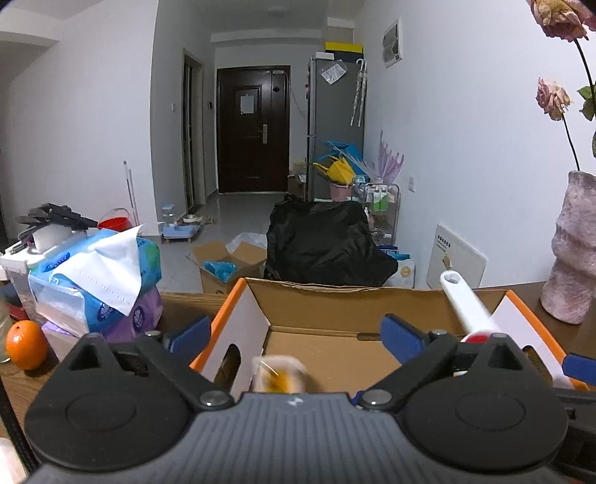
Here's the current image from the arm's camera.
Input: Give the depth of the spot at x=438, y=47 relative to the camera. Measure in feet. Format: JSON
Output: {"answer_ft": 3.3}
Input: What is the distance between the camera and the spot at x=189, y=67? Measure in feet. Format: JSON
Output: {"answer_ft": 9.3}
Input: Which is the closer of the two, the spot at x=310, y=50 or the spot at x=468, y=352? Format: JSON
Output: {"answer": "spot at x=468, y=352"}
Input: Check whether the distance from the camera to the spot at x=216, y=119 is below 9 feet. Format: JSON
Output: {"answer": false}
